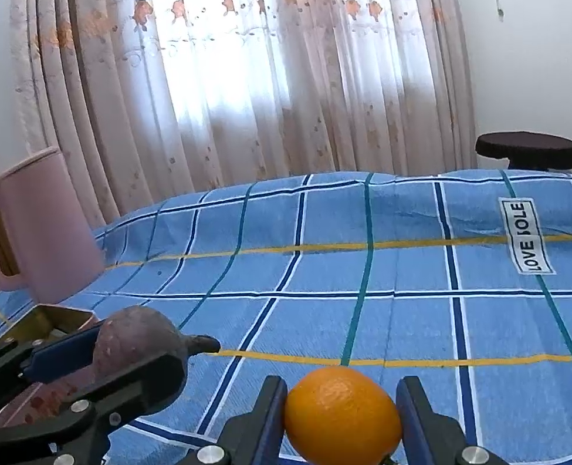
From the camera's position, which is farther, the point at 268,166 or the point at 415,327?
the point at 268,166

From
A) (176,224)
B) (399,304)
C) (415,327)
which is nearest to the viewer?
(415,327)

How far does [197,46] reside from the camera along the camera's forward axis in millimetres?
1161

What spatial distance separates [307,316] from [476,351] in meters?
0.132

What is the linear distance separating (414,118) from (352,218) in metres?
1.764

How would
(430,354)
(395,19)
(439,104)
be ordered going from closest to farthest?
(430,354)
(395,19)
(439,104)

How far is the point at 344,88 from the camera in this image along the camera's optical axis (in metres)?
1.509

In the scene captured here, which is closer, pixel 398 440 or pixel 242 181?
pixel 398 440

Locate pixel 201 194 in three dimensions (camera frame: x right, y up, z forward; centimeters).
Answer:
(-12.3, 5.8, 51.7)

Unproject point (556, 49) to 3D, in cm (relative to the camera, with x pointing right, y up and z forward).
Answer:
(157.4, 124.4, 155.8)

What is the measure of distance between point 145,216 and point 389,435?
515 mm

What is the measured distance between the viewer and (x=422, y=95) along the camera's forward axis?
1860 mm

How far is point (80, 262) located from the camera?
0.483 metres

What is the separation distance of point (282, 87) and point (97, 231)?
1035mm

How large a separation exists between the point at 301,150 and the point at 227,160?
1.040 feet

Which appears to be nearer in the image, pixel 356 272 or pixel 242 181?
pixel 356 272

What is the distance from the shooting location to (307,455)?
3.71 inches

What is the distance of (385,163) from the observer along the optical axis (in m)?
1.760

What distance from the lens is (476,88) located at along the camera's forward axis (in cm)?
207.6

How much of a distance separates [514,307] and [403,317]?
85mm

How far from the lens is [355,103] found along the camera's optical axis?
1.580 metres

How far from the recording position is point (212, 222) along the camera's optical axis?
0.461m

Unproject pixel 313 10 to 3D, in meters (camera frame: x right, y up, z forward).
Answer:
(0.077, 0.948, 1.320)
